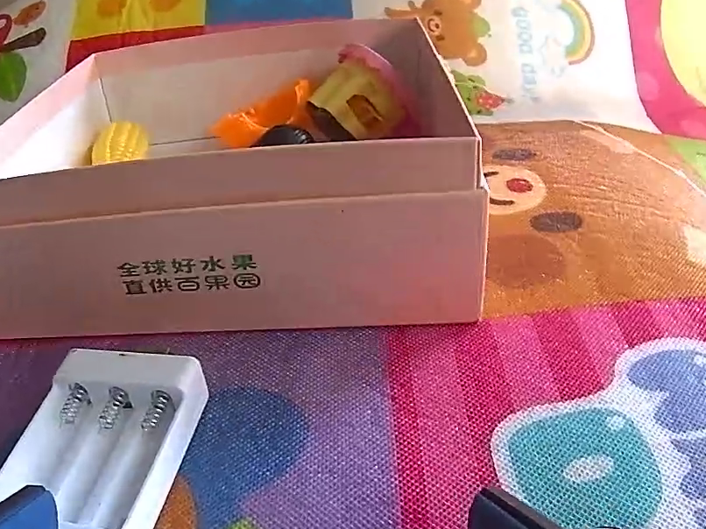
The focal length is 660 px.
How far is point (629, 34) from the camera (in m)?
0.369
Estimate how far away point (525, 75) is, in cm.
38.2
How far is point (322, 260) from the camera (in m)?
0.213
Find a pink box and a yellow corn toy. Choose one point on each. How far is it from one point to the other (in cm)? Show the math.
Pink box: at (366, 232), depth ≈ 20.5 cm
Yellow corn toy: at (123, 141), depth ≈ 35.1 cm
Gap in the image plane ≈ 13.5 cm
Depth gap = 35.1 - 20.5 = 14.6 cm
Straight-line distance = √(gap in the image plane² + depth gap²) = √(13.5² + 14.6²) = 19.9 cm
